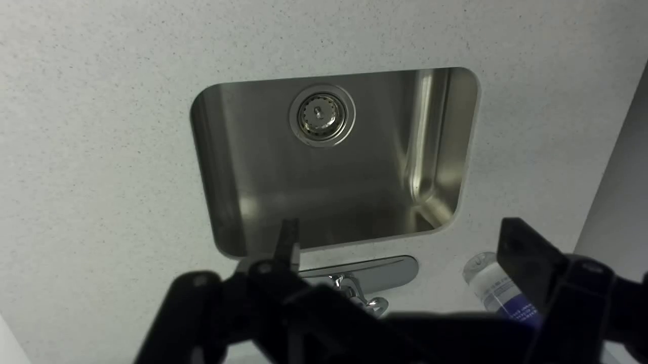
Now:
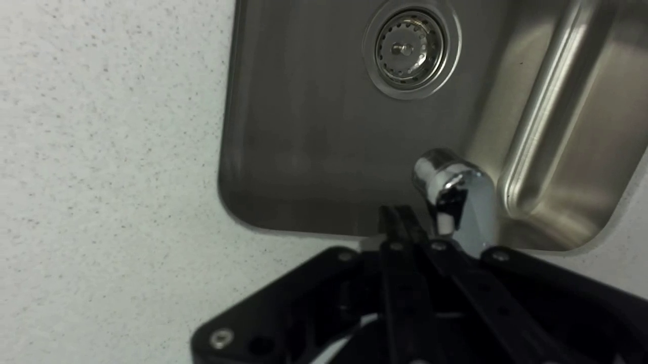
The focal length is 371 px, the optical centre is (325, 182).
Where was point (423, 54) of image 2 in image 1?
[332, 113]
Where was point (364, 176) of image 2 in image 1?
[312, 194]
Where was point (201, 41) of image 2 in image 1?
[189, 183]
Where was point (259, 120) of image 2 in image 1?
[238, 177]
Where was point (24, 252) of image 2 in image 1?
[134, 285]
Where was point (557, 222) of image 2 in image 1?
[437, 205]
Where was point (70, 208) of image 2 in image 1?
[149, 263]
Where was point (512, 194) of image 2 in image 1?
[416, 185]
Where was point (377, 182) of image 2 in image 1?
[322, 196]
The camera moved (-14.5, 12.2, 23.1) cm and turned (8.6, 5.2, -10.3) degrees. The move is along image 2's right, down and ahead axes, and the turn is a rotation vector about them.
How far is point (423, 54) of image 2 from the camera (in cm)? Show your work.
Match in image 1: (332, 113)
Lens distortion: small
Corrected for the turn = (332, 113) rotated by (-8.6, -5.2, 10.3) degrees = (306, 168)
Parallax in x = 306 - 423 = -117 px
Pixels from centre = 306 - 325 = -19 px
Depth = (focal length * move right - pixels from centre * move ahead) / parallax = (371 * (-14.5) - (-19) * 23.1) / (-117) = (-5379.5 - (-438.9)) / (-117) = -4940.6 / (-117) = 42.2 cm
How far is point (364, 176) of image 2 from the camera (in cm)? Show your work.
Match in image 1: (312, 194)
Lens distortion: small
Corrected for the turn = (312, 194) rotated by (-8.6, -5.2, 10.3) degrees = (271, 245)
Parallax in x = 271 - 364 = -93 px
Pixels from centre = 271 - 325 = -54 px
Depth = (focal length * move right - pixels from centre * move ahead) / parallax = (371 * (-14.5) - (-54) * 23.1) / (-93) = (-5379.5 - (-1247.4)) / (-93) = -4132.1 / (-93) = 44.4 cm
